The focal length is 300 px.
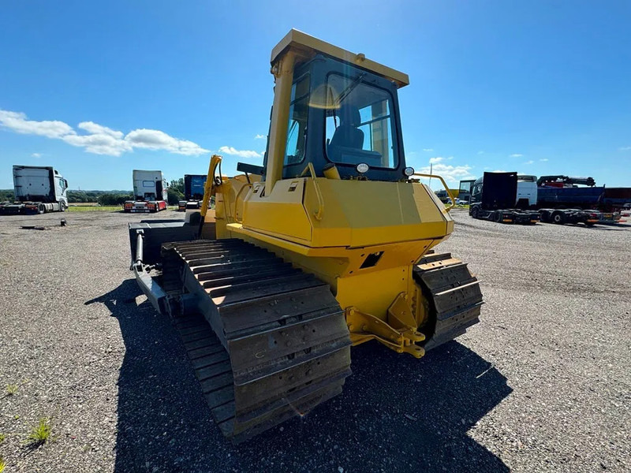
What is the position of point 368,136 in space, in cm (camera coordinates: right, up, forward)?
(58, 109, 324)

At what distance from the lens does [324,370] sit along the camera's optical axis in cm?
218

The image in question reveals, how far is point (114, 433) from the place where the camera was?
231 cm

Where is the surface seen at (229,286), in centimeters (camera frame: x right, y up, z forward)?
(-66, -39, 228)

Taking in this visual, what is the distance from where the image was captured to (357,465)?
209cm

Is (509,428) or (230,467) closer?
(230,467)

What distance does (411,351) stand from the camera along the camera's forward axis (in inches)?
109

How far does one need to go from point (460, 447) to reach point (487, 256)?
820 cm

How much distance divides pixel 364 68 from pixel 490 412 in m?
3.45

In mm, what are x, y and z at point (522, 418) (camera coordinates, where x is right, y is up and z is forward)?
(1787, -1576, 2551)

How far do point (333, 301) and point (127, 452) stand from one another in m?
1.85

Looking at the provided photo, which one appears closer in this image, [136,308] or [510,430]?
[510,430]

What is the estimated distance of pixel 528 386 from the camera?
299 centimetres

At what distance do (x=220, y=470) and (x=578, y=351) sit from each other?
426 cm

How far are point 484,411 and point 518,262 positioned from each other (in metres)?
7.14

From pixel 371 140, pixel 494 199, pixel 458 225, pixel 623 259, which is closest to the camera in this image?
pixel 371 140

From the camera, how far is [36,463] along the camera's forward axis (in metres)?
2.04

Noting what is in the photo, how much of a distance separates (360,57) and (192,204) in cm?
2088

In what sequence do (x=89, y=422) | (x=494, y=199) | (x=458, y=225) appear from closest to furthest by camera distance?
(x=89, y=422), (x=458, y=225), (x=494, y=199)

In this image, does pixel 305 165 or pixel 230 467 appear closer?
pixel 230 467

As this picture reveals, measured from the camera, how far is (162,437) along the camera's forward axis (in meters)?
2.27

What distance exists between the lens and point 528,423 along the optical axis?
2496mm

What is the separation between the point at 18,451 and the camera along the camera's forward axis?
83.1 inches
